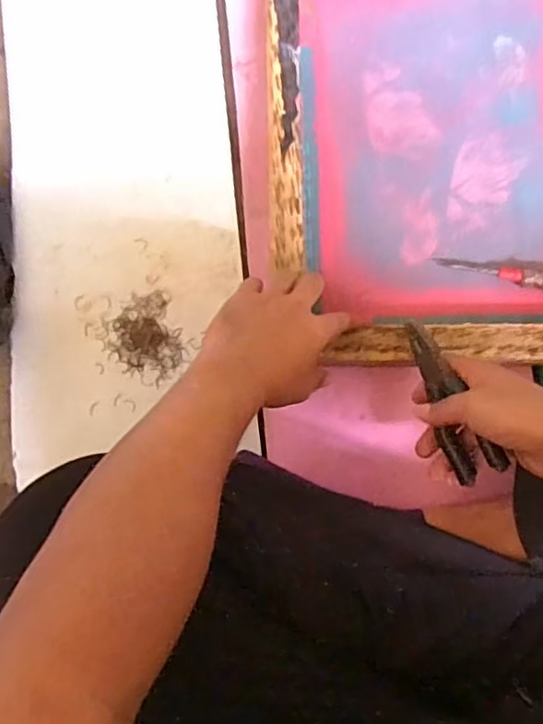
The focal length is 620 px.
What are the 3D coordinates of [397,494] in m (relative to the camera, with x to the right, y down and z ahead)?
(0.121, 0.128, 0.583)

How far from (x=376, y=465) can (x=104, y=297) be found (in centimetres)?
32.0

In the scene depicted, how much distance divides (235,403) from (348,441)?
0.217 m

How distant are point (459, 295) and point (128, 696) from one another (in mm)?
485

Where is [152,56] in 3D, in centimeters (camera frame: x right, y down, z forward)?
(-12.5, -32.1, 68.5)

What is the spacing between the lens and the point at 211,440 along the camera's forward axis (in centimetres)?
39.8

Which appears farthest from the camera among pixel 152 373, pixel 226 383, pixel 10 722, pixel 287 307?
pixel 152 373

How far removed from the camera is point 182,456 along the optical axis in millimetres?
377

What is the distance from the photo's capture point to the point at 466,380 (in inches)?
19.88

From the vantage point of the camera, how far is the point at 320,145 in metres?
0.656

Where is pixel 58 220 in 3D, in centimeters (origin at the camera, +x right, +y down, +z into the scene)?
(-21.5, -14.1, 65.0)

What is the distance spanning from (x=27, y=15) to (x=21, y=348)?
357mm

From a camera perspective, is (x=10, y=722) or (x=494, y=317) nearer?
(x=10, y=722)

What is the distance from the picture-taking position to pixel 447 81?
2.153 ft

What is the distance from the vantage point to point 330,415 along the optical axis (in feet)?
2.034

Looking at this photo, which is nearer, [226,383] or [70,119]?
[226,383]

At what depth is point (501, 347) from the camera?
58.2 centimetres

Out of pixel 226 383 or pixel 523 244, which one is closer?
pixel 226 383

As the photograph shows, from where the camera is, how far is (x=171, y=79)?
68.0 cm

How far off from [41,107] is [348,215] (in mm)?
338

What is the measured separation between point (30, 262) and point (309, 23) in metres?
0.379

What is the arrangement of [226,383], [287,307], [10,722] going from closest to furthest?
[10,722]
[226,383]
[287,307]

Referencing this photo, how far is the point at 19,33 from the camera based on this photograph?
2.251 ft
